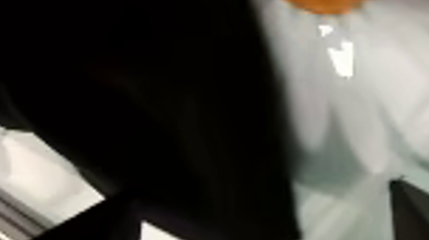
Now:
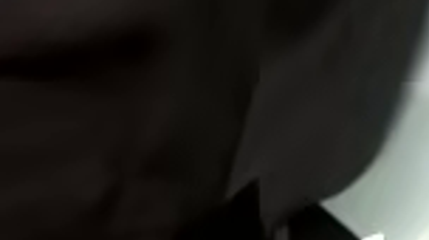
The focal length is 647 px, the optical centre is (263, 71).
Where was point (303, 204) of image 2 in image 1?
on the gripper
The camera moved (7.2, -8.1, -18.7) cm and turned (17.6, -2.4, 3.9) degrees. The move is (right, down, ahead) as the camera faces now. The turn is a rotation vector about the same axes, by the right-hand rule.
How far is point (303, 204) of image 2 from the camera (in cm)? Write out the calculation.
In image 1: it moves with the camera, so can't triangulate
Depth ≈ 17.5 cm
